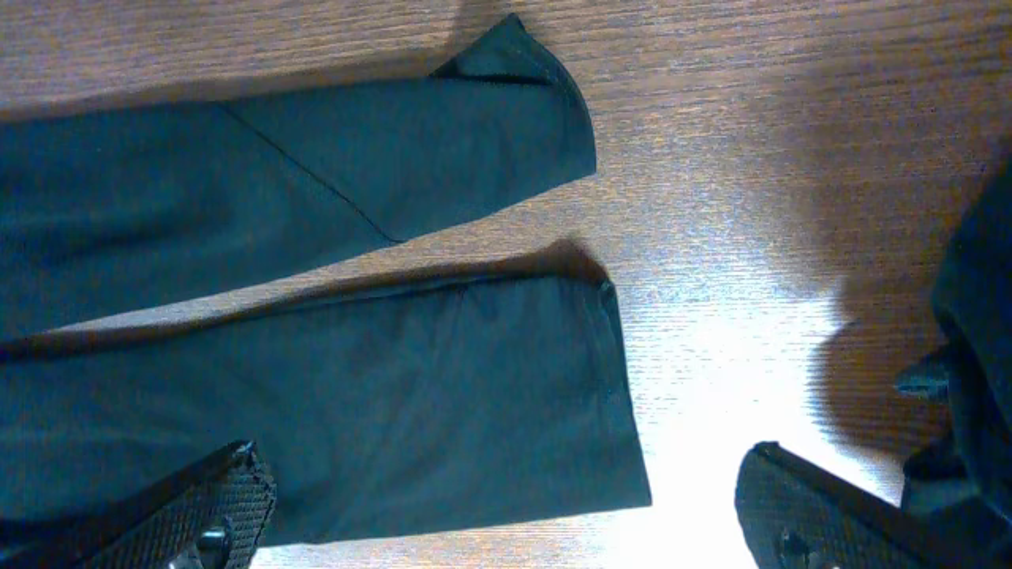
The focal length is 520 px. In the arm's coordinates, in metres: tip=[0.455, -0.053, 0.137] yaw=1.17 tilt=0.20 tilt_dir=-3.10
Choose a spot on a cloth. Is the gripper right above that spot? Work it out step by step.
Cloth: at (427, 394)
Going straight down, the gripper lands at: (530, 283)
Offset right in the picture ~ -0.049 m
Offset up in the picture ~ -0.059 m
Picture right, in the arm's axes = (cos(yaw), sin(yaw)) = (cos(1.17), sin(1.17)) = (0.390, 0.921)
Picture up, in the arm's axes = (-sin(yaw), cos(yaw)) = (-0.921, 0.390)
Move = offset right * picture right + offset up * picture up = -0.049 * (0.390, 0.921) + (-0.059) * (-0.921, 0.390) = (0.035, -0.068) m
Goal = tip + move = (0.455, -0.053) + (0.035, -0.068) = (0.490, -0.121) m
Distance to move = sqrt(0.035**2 + (-0.068)**2) = 0.076 m
Lined up (within 0.02 m)? 0.076 >= 0.02, so no
